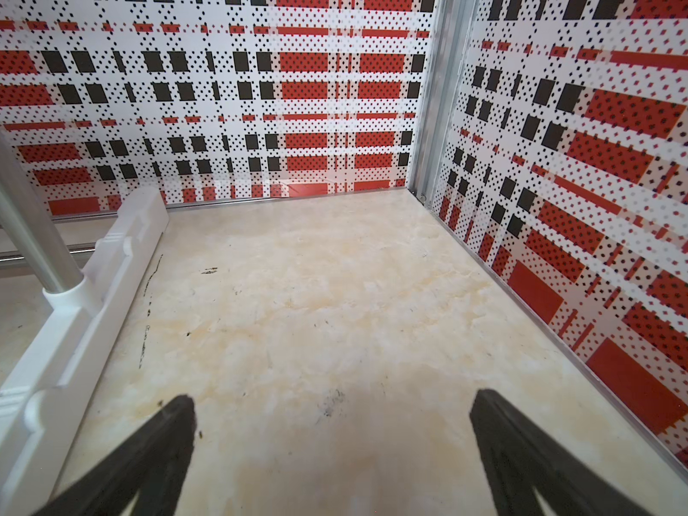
distance camera point (47, 162)
394 mm.
How far from the camera would you say point (570, 434) is?
Roughly 210 mm from the viewpoint.
Assess if point (229, 254) is at a larger distance from the camera than point (273, 346).
Yes
what depth is point (443, 26) at
It's roughly 405 mm from the lens.
Between point (379, 307) and point (267, 71), which is at greater depth?
Point (267, 71).
how far is it point (47, 162) to point (273, 346)
Estimated: 441 mm.
